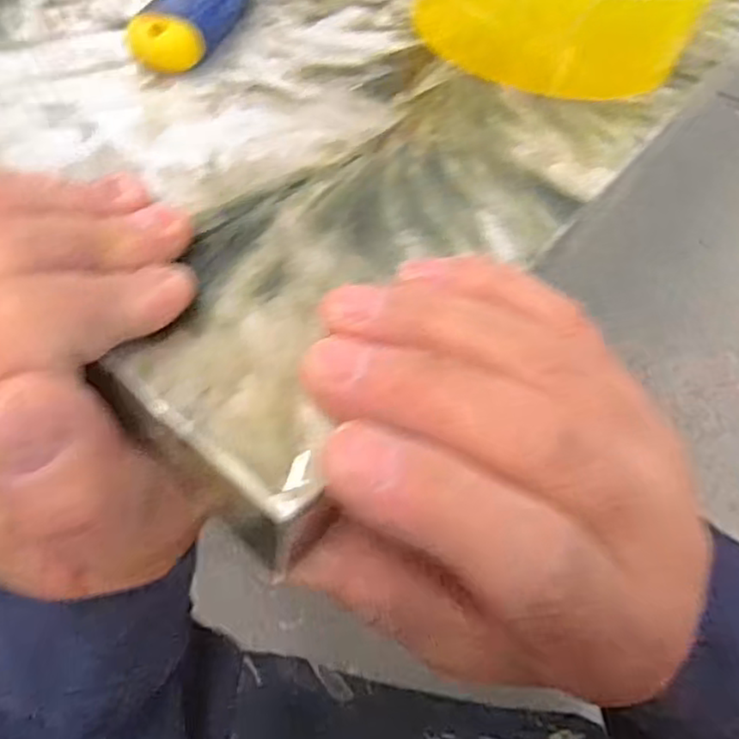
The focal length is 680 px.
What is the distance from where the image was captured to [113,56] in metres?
0.242

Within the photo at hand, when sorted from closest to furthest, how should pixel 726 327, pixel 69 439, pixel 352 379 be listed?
1. pixel 69 439
2. pixel 352 379
3. pixel 726 327

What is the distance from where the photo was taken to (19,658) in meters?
0.221

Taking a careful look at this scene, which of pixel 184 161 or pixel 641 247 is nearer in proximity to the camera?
pixel 184 161

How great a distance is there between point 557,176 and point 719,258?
1549mm

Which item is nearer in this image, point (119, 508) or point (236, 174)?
point (119, 508)

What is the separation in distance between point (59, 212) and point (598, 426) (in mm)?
140

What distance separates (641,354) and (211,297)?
4.184 feet

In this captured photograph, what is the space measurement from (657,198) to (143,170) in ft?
5.343

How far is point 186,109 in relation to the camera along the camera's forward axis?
0.229 metres

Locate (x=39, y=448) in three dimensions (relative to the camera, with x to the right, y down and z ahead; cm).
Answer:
(-6.3, 1.4, 13.0)

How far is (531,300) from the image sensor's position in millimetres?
181

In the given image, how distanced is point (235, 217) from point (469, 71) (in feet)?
0.456

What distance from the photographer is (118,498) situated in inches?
5.76

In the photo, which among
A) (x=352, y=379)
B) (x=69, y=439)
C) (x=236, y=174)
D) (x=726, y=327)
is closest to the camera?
(x=69, y=439)

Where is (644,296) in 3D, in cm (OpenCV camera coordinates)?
(56.6, -16.5, 147.2)

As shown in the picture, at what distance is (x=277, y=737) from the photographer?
24.95 inches

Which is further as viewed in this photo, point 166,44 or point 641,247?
point 641,247

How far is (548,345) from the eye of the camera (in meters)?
0.172

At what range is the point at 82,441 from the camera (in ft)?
0.452

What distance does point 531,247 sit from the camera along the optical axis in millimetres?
209

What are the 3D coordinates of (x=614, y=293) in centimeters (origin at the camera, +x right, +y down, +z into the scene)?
(50.8, -17.1, 147.4)

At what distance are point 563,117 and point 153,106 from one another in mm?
156
